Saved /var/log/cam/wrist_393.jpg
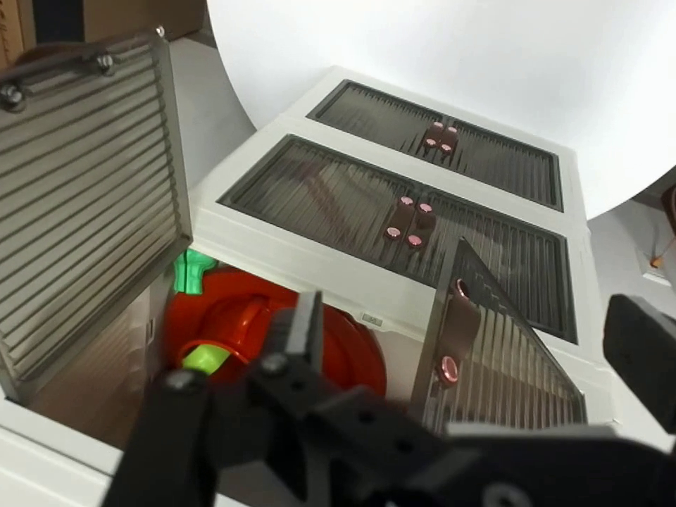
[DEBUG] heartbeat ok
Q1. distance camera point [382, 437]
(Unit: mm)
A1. About 86 millimetres.

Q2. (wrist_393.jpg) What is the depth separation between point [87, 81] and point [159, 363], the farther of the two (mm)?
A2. About 246 millimetres.

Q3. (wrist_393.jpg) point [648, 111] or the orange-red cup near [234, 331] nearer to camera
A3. The orange-red cup near [234, 331].

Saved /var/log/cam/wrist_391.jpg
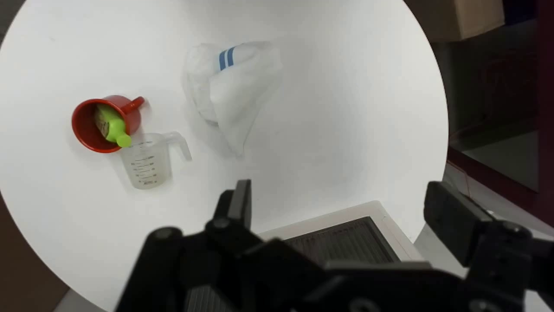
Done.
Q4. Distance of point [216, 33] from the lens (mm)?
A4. About 551 millimetres.

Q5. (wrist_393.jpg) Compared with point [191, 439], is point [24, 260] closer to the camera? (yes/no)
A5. No.

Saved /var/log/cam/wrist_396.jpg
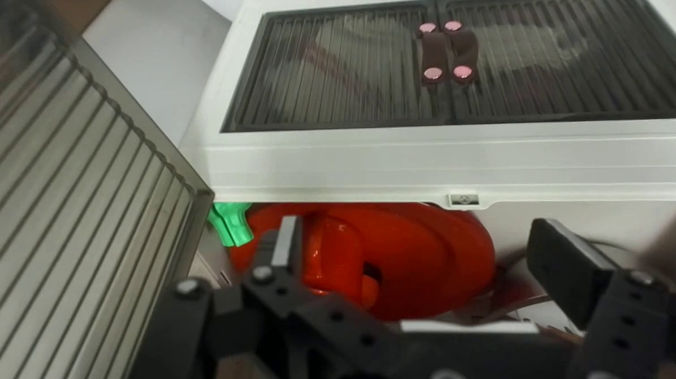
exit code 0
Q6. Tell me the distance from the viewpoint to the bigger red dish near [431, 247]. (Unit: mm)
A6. About 383 millimetres.

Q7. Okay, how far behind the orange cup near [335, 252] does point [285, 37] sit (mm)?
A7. About 78 millimetres.

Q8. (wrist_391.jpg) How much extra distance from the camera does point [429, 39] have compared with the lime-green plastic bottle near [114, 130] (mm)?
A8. About 437 millimetres.

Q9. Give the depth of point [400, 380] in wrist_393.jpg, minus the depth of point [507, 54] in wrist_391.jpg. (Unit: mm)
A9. -792 millimetres.

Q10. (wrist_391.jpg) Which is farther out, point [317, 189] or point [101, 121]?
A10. Point [317, 189].

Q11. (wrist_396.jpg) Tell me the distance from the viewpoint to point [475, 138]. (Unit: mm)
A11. About 302 millimetres.

